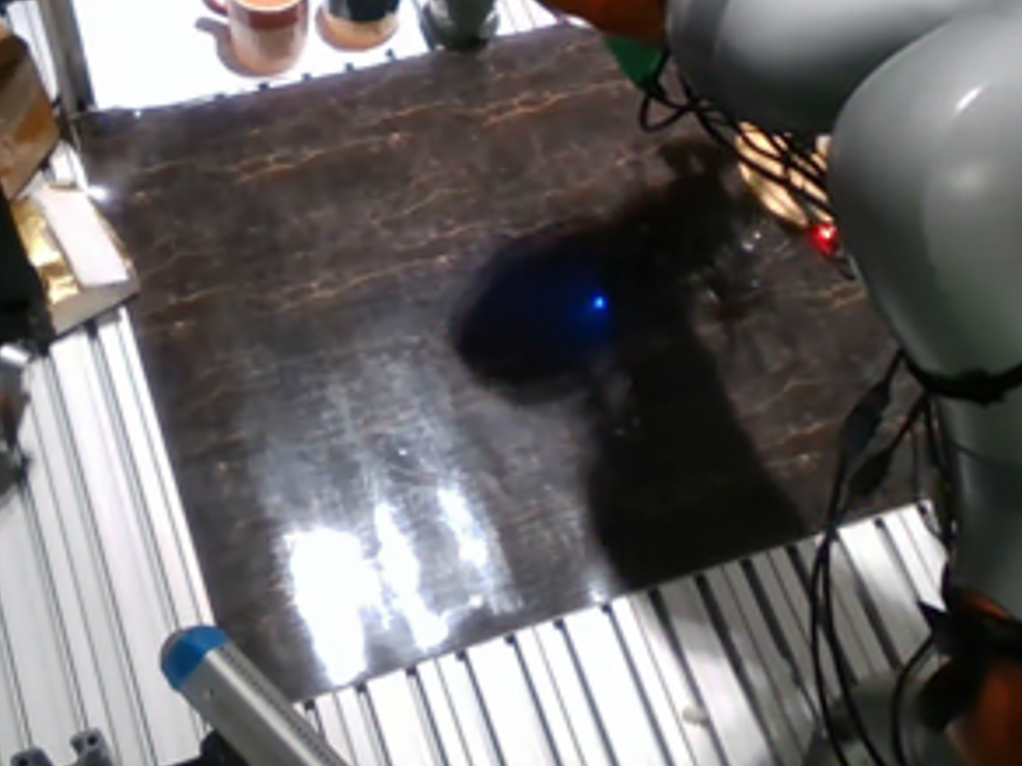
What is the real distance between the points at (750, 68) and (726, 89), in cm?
3.1
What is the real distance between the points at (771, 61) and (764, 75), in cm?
1.0
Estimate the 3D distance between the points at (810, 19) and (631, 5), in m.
0.217
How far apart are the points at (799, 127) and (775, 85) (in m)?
0.040
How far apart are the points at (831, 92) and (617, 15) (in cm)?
22.9
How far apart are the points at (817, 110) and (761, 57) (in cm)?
4.8
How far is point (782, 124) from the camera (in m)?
0.993
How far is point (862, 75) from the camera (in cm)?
95.1
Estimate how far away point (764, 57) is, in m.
0.959
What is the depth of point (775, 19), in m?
0.953
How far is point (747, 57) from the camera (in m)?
0.966
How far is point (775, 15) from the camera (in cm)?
95.3
